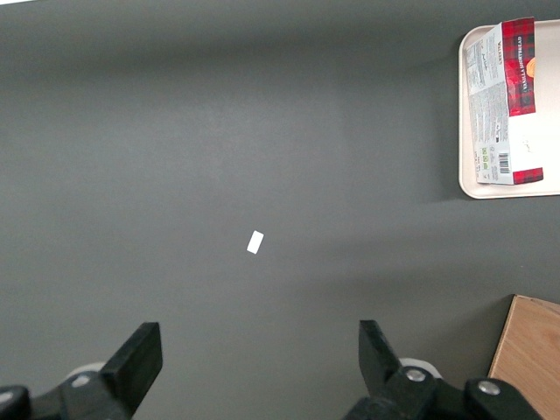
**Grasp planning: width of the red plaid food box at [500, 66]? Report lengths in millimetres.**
92

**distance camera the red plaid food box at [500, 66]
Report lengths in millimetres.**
432

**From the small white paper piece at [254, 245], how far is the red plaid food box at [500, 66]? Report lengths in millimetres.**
429

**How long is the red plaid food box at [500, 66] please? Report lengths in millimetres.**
202

